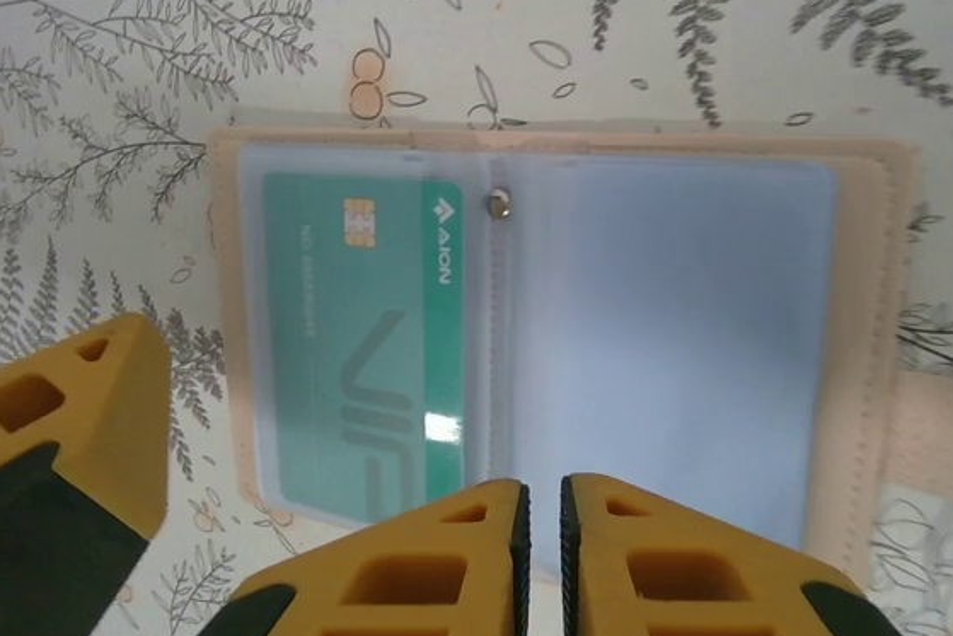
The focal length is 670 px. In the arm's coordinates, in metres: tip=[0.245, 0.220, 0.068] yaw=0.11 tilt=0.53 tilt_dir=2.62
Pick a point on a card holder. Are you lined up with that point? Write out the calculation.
Card holder: pixel (677, 335)
Going straight down, the gripper lands at: (655, 389)
Gap right in the image ≈ 0.004 m
Gap up in the image ≈ 0.013 m
Image right, in the arm's axes = (cos(yaw), sin(yaw)) = (cos(0.11), sin(0.11)) = (0.994, 0.110)
Image up, in the arm's axes = (-sin(yaw), cos(yaw)) = (-0.110, 0.994)
Move = gap right · image right + gap up · image up = 0.004 · (0.994, 0.110) + 0.013 · (-0.110, 0.994) = (0.003, 0.013) m
Goal = tip + move = (0.245, 0.220) + (0.003, 0.013) = (0.248, 0.233) m
Length of the move = √(0.003² + 0.013²) = 0.013 m
Lined up (within 0.02 m)? 0.013 < 0.02, so yes
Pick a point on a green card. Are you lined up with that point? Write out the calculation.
Green card: pixel (363, 350)
Going straight down, the gripper lands at: (655, 389)
Gap right in the image ≈ -0.075 m
Gap up in the image ≈ 0.000 m
Image right, in the arm's axes = (cos(yaw), sin(yaw)) = (cos(0.11), sin(0.11)) = (0.994, 0.110)
Image up, in the arm's axes = (-sin(yaw), cos(yaw)) = (-0.110, 0.994)
Move = gap right · image right + gap up · image up = -0.075 · (0.994, 0.110) + 0.000 · (-0.110, 0.994) = (-0.075, -0.008) m
Goal = tip + move = (0.245, 0.220) + (-0.075, -0.008) = (0.170, 0.212) m
Length of the move = √((-0.075)² + (-0.008)²) = 0.075 m
Lined up (within 0.02 m)? 0.075 ≥ 0.02, so no
